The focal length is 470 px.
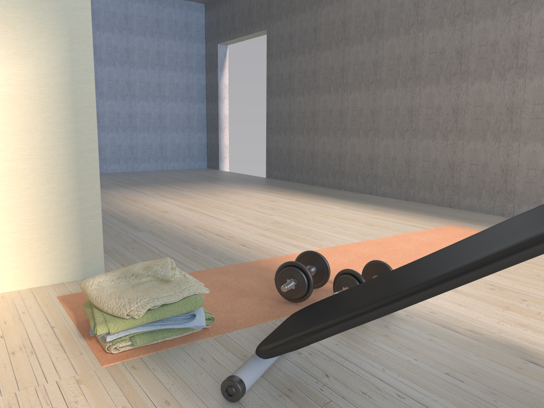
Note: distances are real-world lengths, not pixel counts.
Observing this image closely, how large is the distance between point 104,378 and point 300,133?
16.4ft

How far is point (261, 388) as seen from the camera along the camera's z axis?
133 cm

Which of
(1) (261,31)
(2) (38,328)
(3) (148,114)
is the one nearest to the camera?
(2) (38,328)

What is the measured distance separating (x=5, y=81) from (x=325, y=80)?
4.15 meters

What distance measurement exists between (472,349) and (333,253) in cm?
124

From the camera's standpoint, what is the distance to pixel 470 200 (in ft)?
13.7

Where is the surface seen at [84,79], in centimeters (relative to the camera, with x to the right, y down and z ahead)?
(-85, -56, 213)

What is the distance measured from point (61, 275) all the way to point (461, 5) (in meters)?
3.83

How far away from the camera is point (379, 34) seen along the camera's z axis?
4.87m

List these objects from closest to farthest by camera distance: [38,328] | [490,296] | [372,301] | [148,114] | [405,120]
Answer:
[372,301]
[38,328]
[490,296]
[405,120]
[148,114]

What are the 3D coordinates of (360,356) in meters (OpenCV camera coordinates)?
(0.28, 0.49, 1.51)

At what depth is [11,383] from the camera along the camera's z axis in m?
1.34

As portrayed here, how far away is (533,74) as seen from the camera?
3.63 metres

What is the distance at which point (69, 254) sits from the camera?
7.23 feet

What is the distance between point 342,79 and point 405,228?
8.17 feet

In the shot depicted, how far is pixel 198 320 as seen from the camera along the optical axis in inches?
63.8

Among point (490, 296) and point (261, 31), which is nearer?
point (490, 296)

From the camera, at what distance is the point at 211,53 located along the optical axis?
310 inches

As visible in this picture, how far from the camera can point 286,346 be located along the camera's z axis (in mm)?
1234

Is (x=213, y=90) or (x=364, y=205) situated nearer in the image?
(x=364, y=205)

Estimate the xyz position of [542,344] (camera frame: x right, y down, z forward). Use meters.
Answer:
(0.92, 0.48, 1.61)

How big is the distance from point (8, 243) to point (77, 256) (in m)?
0.30

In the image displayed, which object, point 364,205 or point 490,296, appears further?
point 364,205
